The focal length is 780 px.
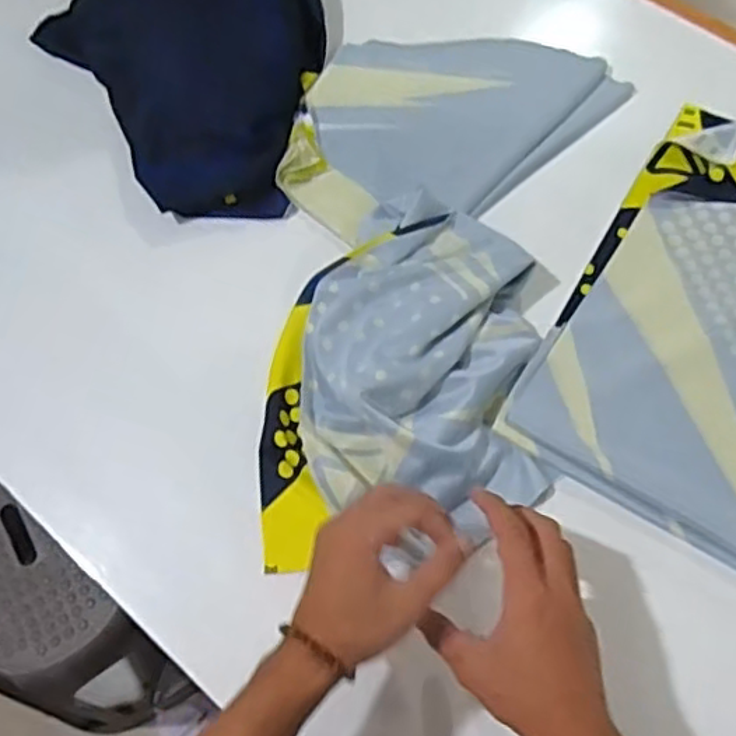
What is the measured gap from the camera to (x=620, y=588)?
1.938ft

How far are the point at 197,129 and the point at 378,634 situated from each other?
1.683 ft

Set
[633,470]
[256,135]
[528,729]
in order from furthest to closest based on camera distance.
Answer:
[256,135], [633,470], [528,729]

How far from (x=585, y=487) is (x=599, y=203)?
0.878 feet

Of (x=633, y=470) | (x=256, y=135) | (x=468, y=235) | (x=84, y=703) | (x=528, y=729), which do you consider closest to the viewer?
(x=528, y=729)

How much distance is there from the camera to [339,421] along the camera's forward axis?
2.107 ft

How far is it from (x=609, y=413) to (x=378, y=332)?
200 mm

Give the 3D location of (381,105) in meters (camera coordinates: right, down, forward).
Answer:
(0.013, -0.257, 0.771)

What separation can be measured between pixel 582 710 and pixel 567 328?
330mm

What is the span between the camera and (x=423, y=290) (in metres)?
0.655

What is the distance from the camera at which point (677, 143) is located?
74.0 cm

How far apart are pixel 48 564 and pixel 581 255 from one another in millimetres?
735

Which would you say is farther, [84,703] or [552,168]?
[84,703]

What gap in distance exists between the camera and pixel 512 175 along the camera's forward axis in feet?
2.417

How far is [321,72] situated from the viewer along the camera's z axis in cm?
78.9

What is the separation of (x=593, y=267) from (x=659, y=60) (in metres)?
0.251

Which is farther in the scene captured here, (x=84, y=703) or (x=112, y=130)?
(x=84, y=703)

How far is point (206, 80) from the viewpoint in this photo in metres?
0.776

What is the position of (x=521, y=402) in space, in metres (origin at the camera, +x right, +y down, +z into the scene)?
(0.127, 0.029, 0.648)

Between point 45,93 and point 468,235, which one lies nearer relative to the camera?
point 468,235

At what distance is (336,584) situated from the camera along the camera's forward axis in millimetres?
464

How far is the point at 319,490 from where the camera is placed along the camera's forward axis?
63.0 centimetres

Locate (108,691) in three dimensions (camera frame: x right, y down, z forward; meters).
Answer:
(-0.414, 0.517, 1.224)
